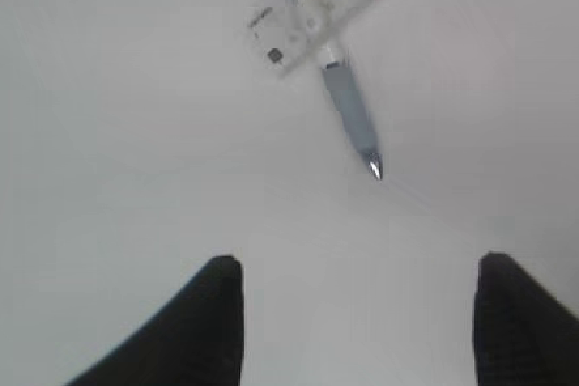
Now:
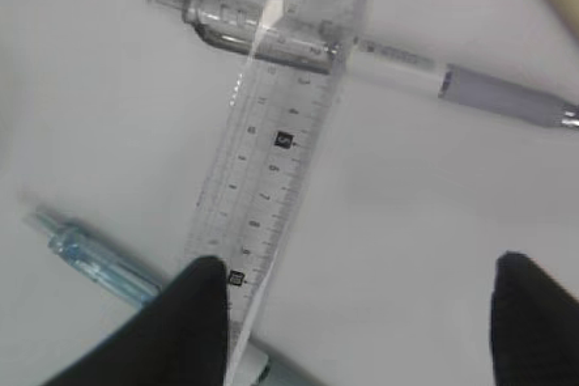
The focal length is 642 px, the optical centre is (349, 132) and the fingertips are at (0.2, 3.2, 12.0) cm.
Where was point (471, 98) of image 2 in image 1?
out of view
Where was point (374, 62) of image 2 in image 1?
out of view
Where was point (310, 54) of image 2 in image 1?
out of view
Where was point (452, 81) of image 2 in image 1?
out of view
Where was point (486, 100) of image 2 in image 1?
out of view
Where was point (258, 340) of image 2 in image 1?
[341, 43]
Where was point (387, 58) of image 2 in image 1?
out of view
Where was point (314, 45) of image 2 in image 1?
out of view
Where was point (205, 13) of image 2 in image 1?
out of view
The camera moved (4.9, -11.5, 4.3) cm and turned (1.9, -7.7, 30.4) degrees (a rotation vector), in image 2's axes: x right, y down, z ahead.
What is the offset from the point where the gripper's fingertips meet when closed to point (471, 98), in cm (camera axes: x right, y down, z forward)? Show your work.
Match in image 1: out of view, so can't triangulate
Depth ≈ 20.2 cm
Right of the camera = (x − centre x) × depth ÷ focal length = (471 − 349) × 20.2 ÷ 642 = 3.8 cm
Down from the camera = (y − centre y) × depth ÷ focal length = (98 − 132) × 20.2 ÷ 642 = -1.1 cm
Offset = (right, down, depth) − fingertips = (3.8, -1.1, 20.2) − (0.2, 3.2, 12.0) = (3.6, -4.3, 8.2) cm
Would closing now pinch that exact spot? no
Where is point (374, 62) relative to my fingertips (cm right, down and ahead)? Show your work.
Match in image 1: out of view, so can't triangulate
Depth ≈ 19.9 cm
Right of the camera = (x − centre x) × depth ÷ focal length = (374 − 349) × 19.9 ÷ 642 = 0.8 cm
Down from the camera = (y − centre y) × depth ÷ focal length = (62 − 132) × 19.9 ÷ 642 = -2.2 cm
Offset = (right, down, depth) − fingertips = (0.8, -2.2, 19.9) − (0.2, 3.2, 12.0) = (0.6, -5.4, 7.9) cm
Would closing now pinch that exact spot? no
